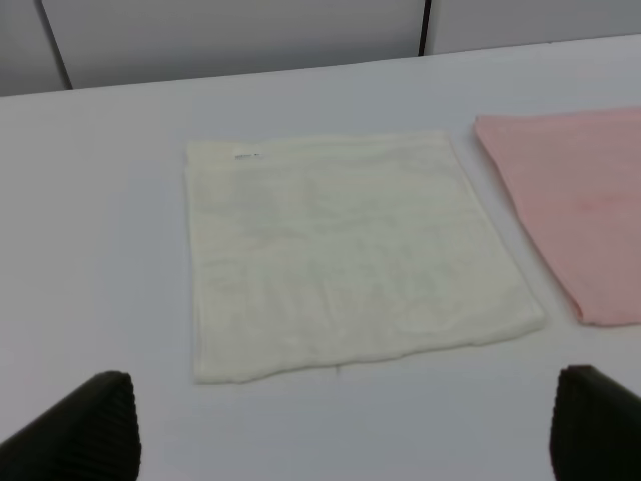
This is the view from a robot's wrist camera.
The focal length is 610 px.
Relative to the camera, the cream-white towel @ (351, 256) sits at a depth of 19.1in.
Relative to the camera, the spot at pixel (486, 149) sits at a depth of 22.9in.
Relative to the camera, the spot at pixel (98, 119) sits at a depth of 23.1in.
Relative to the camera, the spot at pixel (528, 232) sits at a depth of 20.0in.
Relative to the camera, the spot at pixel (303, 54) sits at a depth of 27.4in.
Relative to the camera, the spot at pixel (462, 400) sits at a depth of 16.0in.
